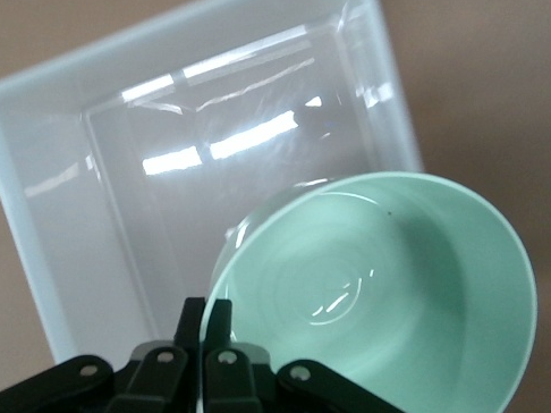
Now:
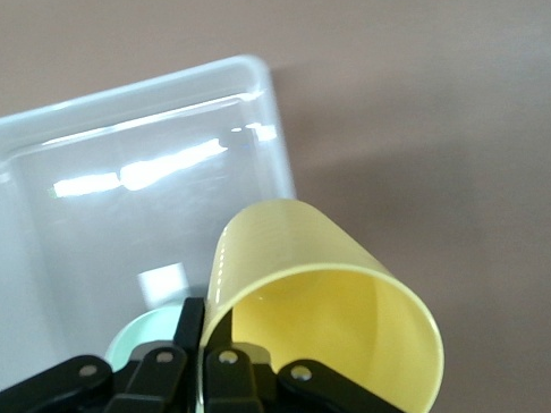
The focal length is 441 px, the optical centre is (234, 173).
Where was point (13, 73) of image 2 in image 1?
[82, 26]
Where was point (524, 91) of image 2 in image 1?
out of view
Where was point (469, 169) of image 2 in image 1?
out of view
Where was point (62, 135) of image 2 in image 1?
[136, 88]
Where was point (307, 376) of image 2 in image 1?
on the gripper
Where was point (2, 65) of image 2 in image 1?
[72, 19]
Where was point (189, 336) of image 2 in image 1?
on the gripper
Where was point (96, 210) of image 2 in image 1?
[177, 168]
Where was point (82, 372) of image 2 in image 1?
on the gripper
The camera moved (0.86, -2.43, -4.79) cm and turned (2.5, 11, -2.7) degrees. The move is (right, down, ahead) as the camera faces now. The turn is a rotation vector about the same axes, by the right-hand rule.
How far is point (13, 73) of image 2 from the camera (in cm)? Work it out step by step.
Same point in image 1: (82, 26)
Lens distortion: small
With the camera's turn undone = (82, 26) rotated by (-2.5, -11, 2.7) degrees = (-10, 26)
Parallax in y = 26 - 73 = -47 px
Pixels from centre = 26 - 173 = -147 px
Depth = (focal length × move down - pixels from centre × move ahead) / parallax = (441 × (-2.43) - (-147) × (-4.79)) / (-47) = (-1071.63 - 704.13) / (-47) = -1775.76 / (-47) = 37.8 cm
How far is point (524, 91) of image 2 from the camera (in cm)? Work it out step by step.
Same point in image 1: out of view, so can't triangulate
Depth ≈ 35.0 cm
